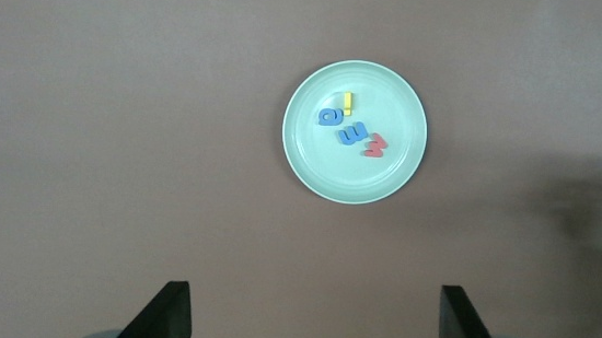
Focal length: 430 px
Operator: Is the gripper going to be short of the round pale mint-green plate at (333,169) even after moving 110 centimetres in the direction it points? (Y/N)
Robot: N
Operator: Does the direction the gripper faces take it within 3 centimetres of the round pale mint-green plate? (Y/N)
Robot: Y
